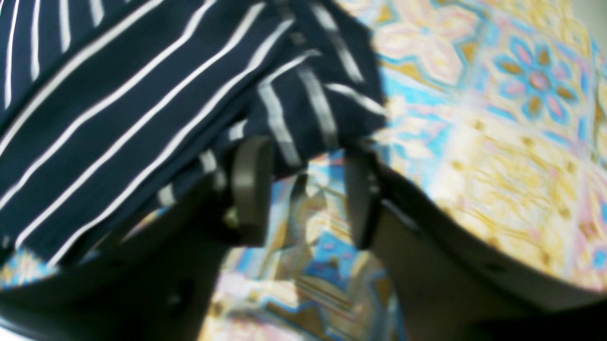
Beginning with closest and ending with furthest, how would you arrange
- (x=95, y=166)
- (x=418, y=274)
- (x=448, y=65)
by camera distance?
(x=418, y=274) → (x=95, y=166) → (x=448, y=65)

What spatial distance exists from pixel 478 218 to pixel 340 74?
5.12 inches

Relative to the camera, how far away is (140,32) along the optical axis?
0.167 metres

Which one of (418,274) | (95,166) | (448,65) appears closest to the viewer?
(418,274)

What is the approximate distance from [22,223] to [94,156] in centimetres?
5.2

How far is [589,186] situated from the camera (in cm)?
17.2

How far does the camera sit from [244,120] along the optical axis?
0.552 feet

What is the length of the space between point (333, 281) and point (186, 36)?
0.184 m

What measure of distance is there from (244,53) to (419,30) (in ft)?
0.436

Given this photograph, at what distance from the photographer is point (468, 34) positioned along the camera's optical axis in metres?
0.197

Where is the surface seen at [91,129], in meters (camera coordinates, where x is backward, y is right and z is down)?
(-0.160, -0.132, -0.026)

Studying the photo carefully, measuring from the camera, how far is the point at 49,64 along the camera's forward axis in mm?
181

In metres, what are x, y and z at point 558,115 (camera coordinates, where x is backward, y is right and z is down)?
(-0.183, 0.182, -0.039)

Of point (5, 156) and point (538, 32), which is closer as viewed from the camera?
point (5, 156)

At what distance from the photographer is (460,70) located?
18.9cm

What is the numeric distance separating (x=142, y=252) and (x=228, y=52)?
0.492 feet

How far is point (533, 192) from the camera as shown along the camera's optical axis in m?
0.170

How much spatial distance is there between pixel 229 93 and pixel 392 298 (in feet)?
0.530

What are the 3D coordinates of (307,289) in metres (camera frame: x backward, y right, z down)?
(-0.156, 0.002, 0.071)

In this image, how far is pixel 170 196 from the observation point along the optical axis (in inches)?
6.24

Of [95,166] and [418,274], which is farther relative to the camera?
[95,166]

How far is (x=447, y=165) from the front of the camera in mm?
173

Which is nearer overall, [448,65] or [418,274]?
[418,274]
